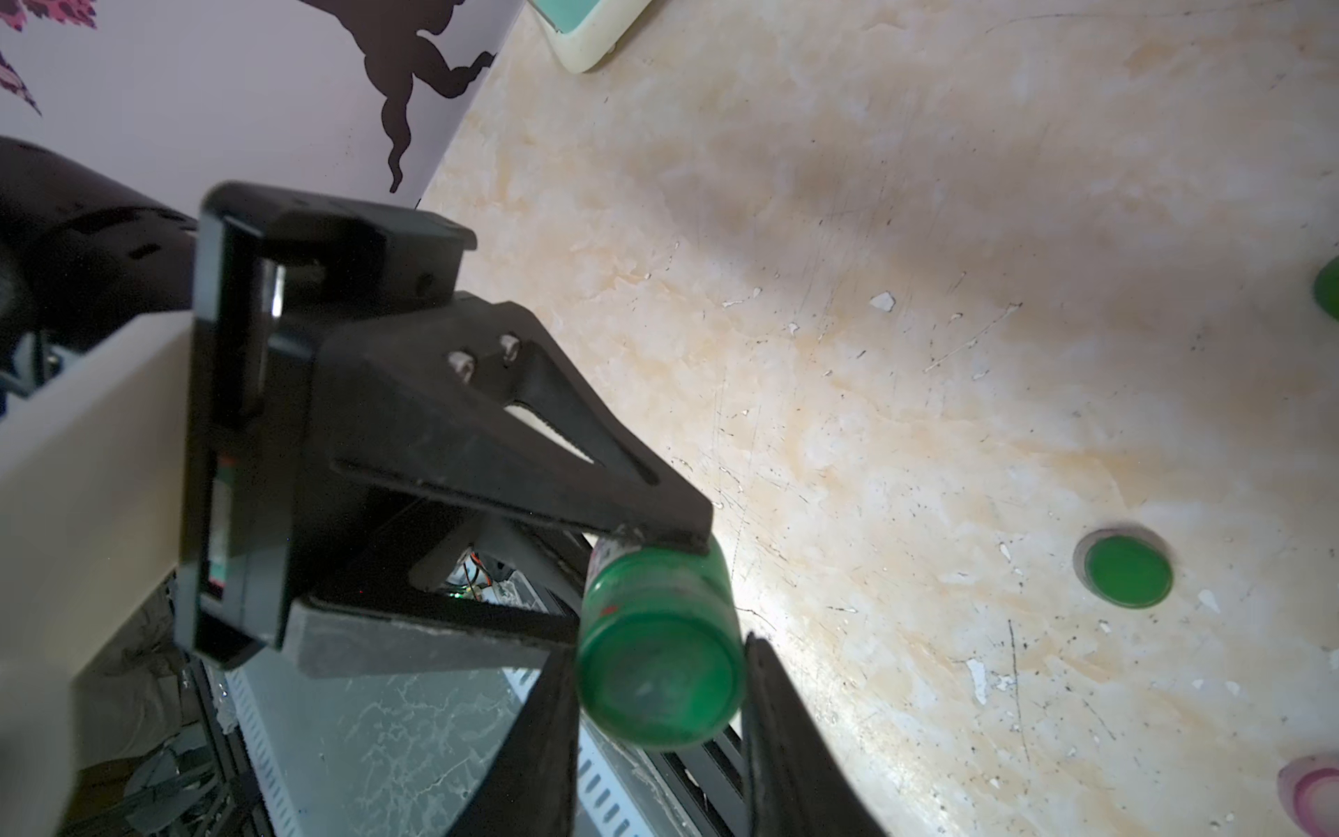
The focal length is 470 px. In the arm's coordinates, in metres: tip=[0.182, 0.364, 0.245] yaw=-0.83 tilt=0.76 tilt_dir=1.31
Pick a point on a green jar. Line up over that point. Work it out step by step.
Green jar: at (657, 643)
Spot straight below the gripper: (655, 670)
Offset right in the image ≈ 0.005 m
Offset up in the image ≈ 0.008 m
Image right, in the arm's axes = (cos(yaw), sin(yaw)) = (cos(-0.83), sin(-0.83)) = (0.675, -0.738)
Image up, in the arm's axes = (-sin(yaw), cos(yaw)) = (0.738, 0.675)
Move = offset right × image right + offset up × image up = 0.005 × (0.675, -0.738) + 0.008 × (0.738, 0.675) = (0.009, 0.002) m
Target = tip + move = (0.182, 0.364) + (0.009, 0.002) = (0.191, 0.366) m
Length of the move = √(0.009² + 0.002²) = 0.009 m
Lined up before moving (within 0.02 m)? 0.009 < 0.02, so yes
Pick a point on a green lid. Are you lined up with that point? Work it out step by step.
Green lid: at (1127, 570)
Spot straight below the gripper: (655, 670)
Offset right in the image ≈ 0.142 m
Offset up in the image ≈ -0.001 m
Image right, in the arm's axes = (cos(yaw), sin(yaw)) = (cos(-0.83), sin(-0.83)) = (0.675, -0.738)
Image up, in the arm's axes = (-sin(yaw), cos(yaw)) = (0.738, 0.675)
Move = offset right × image right + offset up × image up = 0.142 × (0.675, -0.738) + (-0.001) × (0.738, 0.675) = (0.095, -0.105) m
Target = tip + move = (0.182, 0.364) + (0.095, -0.105) = (0.277, 0.259) m
Length of the move = √(0.095² + (-0.105)²) = 0.142 m
Lined up (within 0.02 m)? 0.142 ≥ 0.02, so no
